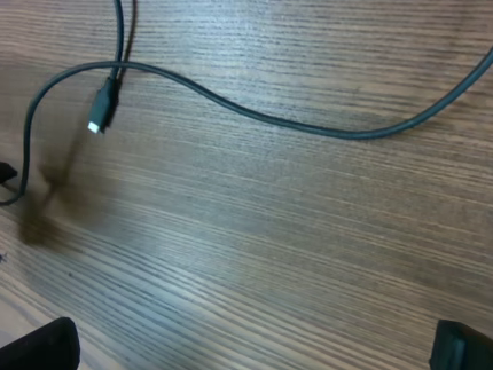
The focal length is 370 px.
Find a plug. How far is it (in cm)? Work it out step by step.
Location: (107, 97)
Edge pixels: (93, 132), (114, 79)
Span in pixels = sqrt((114 - 93)^2 + (132 - 79)^2) = 57 px
Real span ≈ 4.1 cm
Depth = focal length * real span / span in pixels = 370 * 4.1 / 57 = 26.6 cm
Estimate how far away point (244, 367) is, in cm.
25.2
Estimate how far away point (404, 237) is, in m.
0.188
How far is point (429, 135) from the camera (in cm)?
17.3
